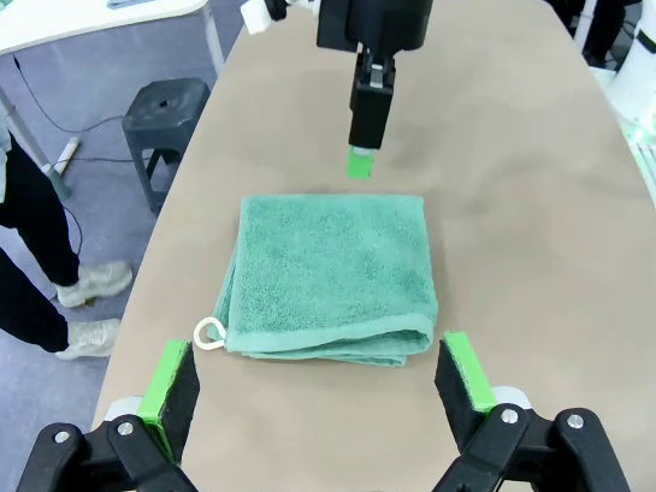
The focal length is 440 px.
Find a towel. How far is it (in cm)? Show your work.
Position in the image: (330, 279)
Opposite edges: (227, 270), (432, 282)
Apparent size = √((432 - 227)² + (282 - 270)²) = 205 px
Physical size ≈ 19.7 cm
Distance from the camera = focal length · physical size / apparent size = 440 · 19.7 / 205 = 42.3 cm
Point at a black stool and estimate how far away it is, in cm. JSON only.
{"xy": [161, 118], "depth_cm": 131.4}
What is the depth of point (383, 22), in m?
0.305
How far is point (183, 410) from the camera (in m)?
0.111
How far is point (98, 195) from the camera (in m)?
1.741
